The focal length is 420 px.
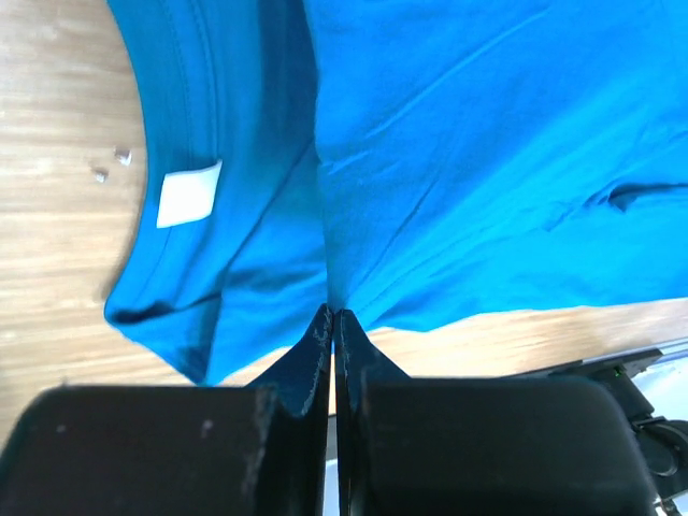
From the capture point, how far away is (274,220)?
0.187m

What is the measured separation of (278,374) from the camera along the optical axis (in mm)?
85

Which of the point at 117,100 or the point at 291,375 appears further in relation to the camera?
the point at 117,100

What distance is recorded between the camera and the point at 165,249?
6.98 inches

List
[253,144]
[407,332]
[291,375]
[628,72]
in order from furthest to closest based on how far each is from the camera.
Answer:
1. [407,332]
2. [628,72]
3. [253,144]
4. [291,375]

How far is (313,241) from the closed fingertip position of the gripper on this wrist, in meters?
0.061

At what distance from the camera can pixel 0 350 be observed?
0.641ft

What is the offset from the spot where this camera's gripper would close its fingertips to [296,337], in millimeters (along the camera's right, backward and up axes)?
(-24, -87, -25)

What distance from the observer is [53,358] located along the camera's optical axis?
0.689 ft

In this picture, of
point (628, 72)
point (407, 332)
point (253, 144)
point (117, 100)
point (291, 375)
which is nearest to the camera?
point (291, 375)

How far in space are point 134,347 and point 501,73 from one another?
0.219m

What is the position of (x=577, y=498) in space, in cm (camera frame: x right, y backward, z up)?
(1.6, -2.9, -1.7)

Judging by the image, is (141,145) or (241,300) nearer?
(141,145)

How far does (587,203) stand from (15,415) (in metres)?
0.349

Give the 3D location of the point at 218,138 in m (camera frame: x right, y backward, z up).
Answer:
(-0.045, -0.149, 0.043)

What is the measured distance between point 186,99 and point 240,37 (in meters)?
0.026

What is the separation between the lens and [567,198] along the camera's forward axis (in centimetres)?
23.0

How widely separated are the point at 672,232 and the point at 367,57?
0.283 meters

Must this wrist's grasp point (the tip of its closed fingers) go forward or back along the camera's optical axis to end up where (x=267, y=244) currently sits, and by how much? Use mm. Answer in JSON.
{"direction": "forward", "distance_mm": 46}

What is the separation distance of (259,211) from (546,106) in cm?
12.9

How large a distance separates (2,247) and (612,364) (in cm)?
60.5

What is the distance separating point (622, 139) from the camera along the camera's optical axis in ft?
0.679

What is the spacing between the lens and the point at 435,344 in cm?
33.9

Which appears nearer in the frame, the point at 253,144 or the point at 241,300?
the point at 253,144

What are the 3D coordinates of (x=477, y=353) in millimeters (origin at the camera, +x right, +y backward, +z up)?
(120, -380, -84)

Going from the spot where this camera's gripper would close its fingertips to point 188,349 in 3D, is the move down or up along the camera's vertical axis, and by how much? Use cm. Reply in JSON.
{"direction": "down", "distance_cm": 2.9}

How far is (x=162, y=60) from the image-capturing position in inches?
4.92
